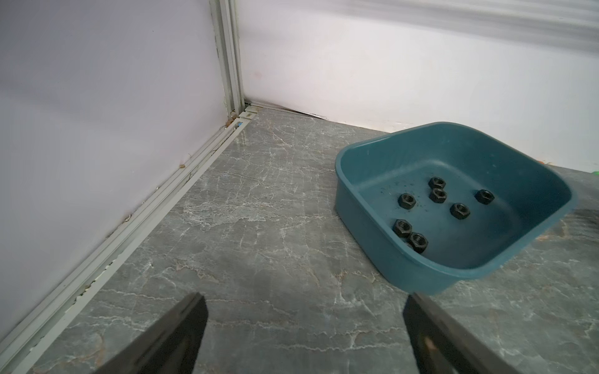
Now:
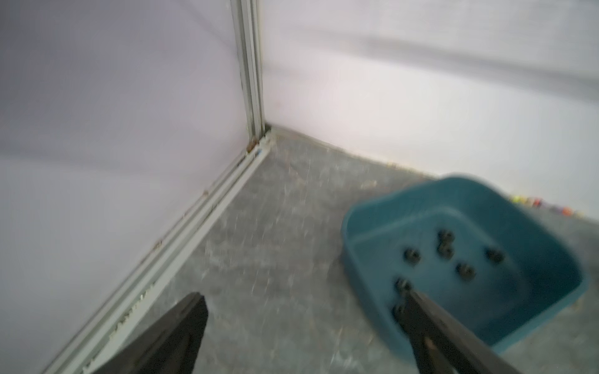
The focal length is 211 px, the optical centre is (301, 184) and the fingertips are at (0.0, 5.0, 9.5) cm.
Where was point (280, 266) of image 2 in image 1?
[270, 219]
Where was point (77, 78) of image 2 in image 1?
out of view
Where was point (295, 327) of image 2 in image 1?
[291, 275]
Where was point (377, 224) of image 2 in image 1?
[369, 175]
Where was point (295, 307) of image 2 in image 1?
[289, 256]
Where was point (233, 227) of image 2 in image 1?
[215, 188]
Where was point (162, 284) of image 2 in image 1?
[133, 246]
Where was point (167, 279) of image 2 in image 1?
[140, 241]
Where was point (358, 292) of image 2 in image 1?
[357, 235]
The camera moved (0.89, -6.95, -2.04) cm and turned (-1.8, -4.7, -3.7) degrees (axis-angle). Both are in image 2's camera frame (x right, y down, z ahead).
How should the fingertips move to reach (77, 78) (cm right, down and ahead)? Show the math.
Same point in image 1: out of view, so can't triangulate
Depth ≈ 19.0 cm
Right of the camera ≈ -20.3 cm
Down from the camera ≈ -9.0 cm
Offset = (right, down, depth) - fingertips = (-20.3, -9.0, 19.0) - (0.0, 5.0, 9.5) = (-20.3, -14.0, 9.5) cm
Between the fingers? no
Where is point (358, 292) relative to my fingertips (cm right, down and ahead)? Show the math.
Same point in image 1: (357, 235)
Lens distortion: small
With the camera's turn undone = (357, 235) rotated by (1.8, 4.7, 3.7) degrees = (372, 233)
Shift in y = 233 - 292 = -59 px
Pixels from centre = 233 - 184 = 49 px
Depth = (focal length × move down - pixels from centre × move ahead) / shift = (211 × (-6.95) - 49 × (-2.04)) / (-59) = (-1466.45 - (-99.96)) / (-59) = -1366.49 / (-59) = 23.2 cm
Right of the camera ≈ 6.3 cm
Down from the camera ≈ 11.2 cm
Offset = (right, down, depth) - fingertips = (6.3, 11.2, 23.2) - (0.0, 5.0, 9.5) = (6.3, 6.2, 13.7) cm
Between the fingers? no
